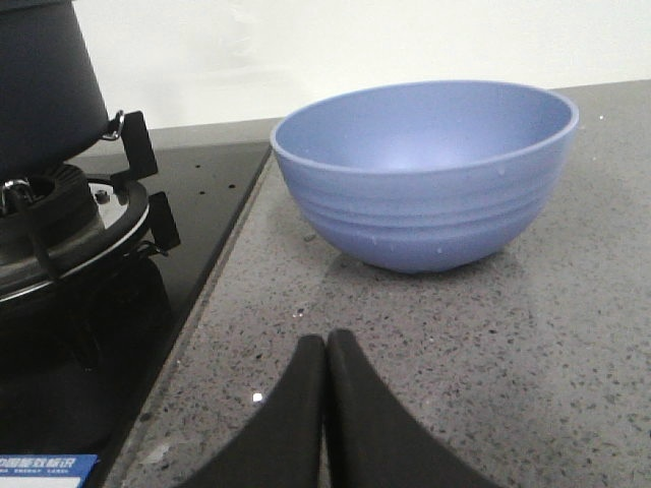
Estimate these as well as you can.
the blue bowl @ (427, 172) forward distance from tips along the gripper's pointing direction ... 8.6 centimetres
jaw alignment to the blue bowl ... Right by 3.8 centimetres, up by 2.6 centimetres
